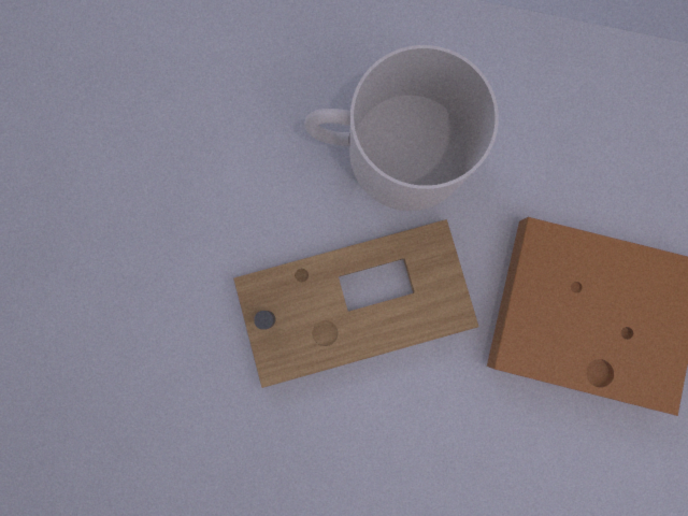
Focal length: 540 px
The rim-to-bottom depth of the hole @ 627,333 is 0.7 centimetres.
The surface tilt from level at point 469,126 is 89°.
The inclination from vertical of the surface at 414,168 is 90°.
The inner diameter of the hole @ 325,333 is 1.9 centimetres.
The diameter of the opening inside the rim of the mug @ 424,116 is 9.2 centimetres.
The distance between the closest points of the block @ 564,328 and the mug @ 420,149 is 5.5 centimetres.
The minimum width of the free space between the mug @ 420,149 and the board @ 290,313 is 1.3 centimetres.
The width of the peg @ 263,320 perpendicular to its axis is 1.4 centimetres.
